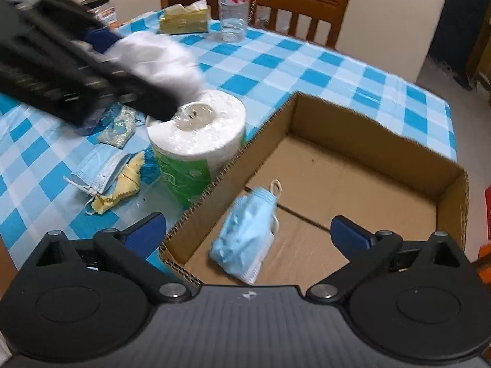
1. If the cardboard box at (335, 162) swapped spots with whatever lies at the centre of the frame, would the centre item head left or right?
right
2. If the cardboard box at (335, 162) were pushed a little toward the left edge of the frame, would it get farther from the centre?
no
